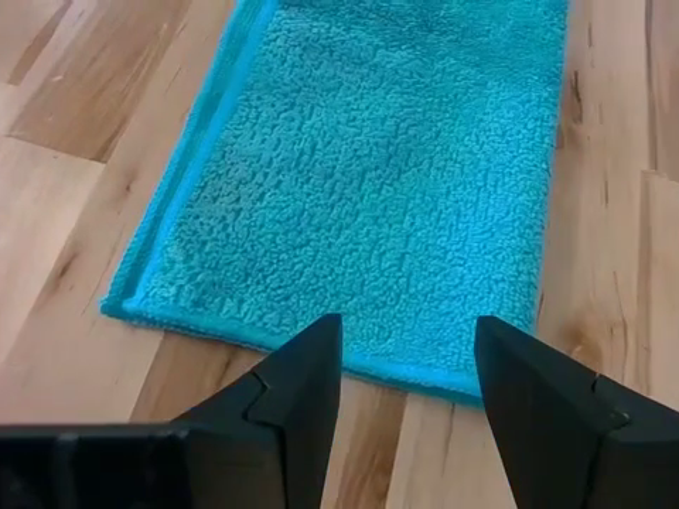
Can you tell me whether the spot at (161, 410) or the spot at (122, 136) is closer to the camera?
=> The spot at (161, 410)
Who is nearer to the camera, the spot at (556, 487) or the spot at (157, 78)?
=> The spot at (556, 487)
Where along the depth axis is the spot at (376, 424), counting from the camera? Use mm. No need to be exact.
=> ~160 mm
Along the viewing direction, how far away is the spot at (675, 385)? Use mm. No need to be exact.
=> ~174 mm
How far does the spot at (91, 270) lie from the point of view of this shot? Use mm. No need to be exact.
=> ~170 mm
Distance between the spot at (122, 136) and the spot at (91, 270) please
Use mm. No need to be exact.
=> ~56 mm
